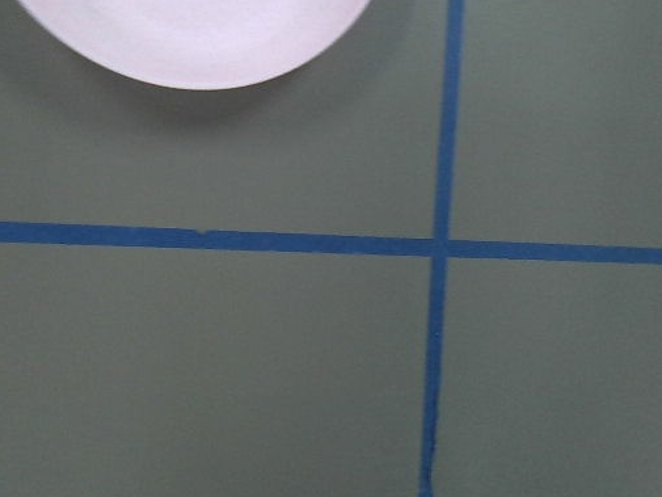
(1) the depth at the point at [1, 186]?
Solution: 28.3 centimetres
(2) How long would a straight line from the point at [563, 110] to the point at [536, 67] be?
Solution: 3.0 centimetres
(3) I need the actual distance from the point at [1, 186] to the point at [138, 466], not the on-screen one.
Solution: 15.3 centimetres
